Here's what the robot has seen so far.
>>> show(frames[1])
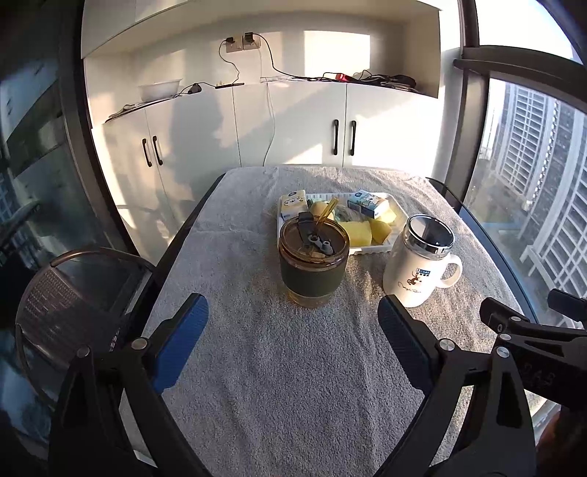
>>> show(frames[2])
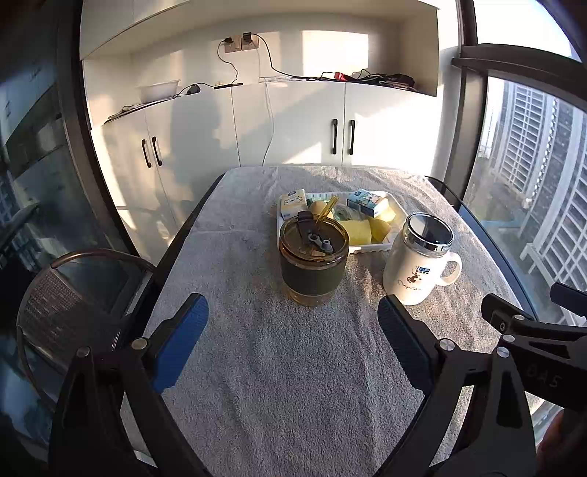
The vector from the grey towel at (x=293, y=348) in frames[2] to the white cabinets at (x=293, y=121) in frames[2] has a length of 69 cm.
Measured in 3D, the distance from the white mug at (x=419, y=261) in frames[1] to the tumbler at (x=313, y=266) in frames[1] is 14 cm.
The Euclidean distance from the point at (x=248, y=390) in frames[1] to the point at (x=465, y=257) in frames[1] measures 47 cm.
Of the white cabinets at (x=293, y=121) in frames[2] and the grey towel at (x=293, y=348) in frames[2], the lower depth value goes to the grey towel.
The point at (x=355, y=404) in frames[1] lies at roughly 20 cm from the camera.
